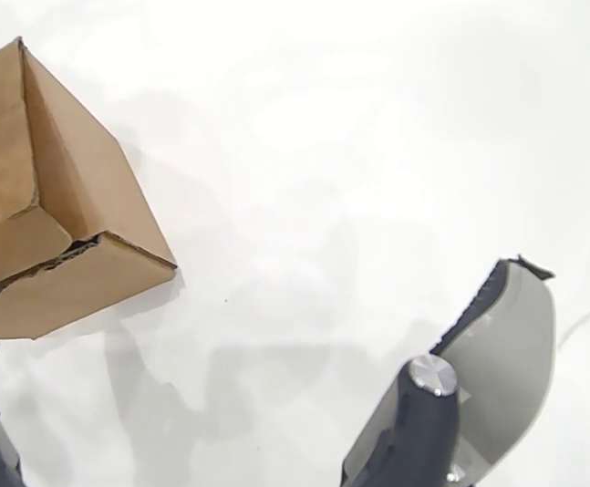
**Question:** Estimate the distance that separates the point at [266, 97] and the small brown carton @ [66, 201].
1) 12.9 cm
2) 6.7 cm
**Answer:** 1)

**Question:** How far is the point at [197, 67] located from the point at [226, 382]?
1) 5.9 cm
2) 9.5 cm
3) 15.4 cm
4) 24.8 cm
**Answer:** 3)

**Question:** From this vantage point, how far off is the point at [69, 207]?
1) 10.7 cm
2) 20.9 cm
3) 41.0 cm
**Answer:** 1)

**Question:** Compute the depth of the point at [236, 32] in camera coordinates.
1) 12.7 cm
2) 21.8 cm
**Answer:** 2)

